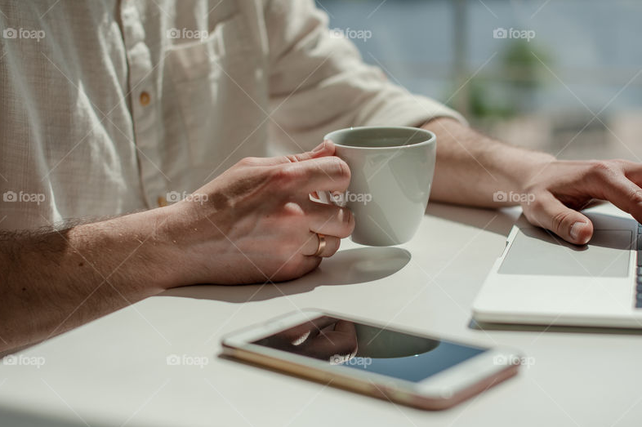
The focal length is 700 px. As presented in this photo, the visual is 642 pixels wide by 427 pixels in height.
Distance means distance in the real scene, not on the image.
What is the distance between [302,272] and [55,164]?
0.43m

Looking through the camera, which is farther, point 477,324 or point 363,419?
point 477,324

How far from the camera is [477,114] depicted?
4.29 m

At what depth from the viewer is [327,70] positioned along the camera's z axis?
1092 millimetres

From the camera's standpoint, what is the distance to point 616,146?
5.06 metres

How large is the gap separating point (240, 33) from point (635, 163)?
0.64 metres

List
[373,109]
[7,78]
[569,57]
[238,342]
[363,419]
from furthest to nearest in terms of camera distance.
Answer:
[569,57]
[373,109]
[7,78]
[238,342]
[363,419]

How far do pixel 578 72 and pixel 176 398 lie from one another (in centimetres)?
209

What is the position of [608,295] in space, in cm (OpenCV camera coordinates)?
(21, 6, 50)

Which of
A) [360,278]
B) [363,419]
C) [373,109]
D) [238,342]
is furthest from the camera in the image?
[373,109]

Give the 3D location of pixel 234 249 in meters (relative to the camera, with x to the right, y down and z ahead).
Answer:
(-0.08, 0.03, 0.61)

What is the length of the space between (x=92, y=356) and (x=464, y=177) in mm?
501

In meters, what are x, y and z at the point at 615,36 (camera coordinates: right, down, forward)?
(1.70, -1.02, 4.02)

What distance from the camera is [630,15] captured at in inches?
158

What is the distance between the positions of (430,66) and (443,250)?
1.92 m

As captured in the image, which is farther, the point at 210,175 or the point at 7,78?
the point at 210,175

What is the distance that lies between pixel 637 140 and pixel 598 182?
5709mm

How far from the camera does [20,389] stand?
1.43ft

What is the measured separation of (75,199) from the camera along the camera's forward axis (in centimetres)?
92

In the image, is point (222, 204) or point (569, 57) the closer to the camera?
point (222, 204)

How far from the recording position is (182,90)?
103 cm

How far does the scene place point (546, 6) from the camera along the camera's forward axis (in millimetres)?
3722

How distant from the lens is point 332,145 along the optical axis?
0.64 metres
